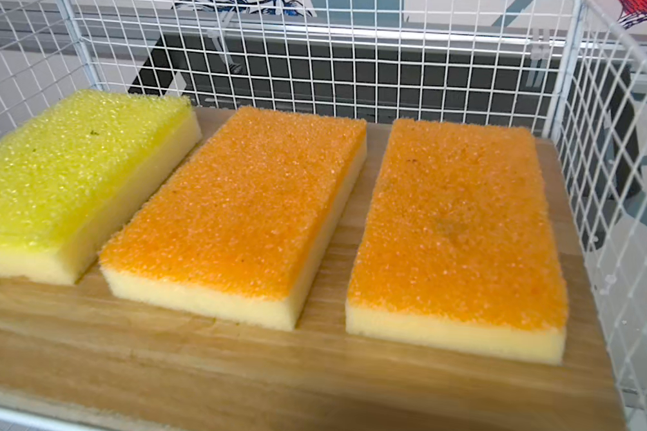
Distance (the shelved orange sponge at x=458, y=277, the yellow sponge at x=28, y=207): 163 mm
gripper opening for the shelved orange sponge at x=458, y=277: 66 mm
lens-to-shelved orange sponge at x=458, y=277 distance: 140 mm
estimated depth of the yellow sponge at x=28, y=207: 166 mm
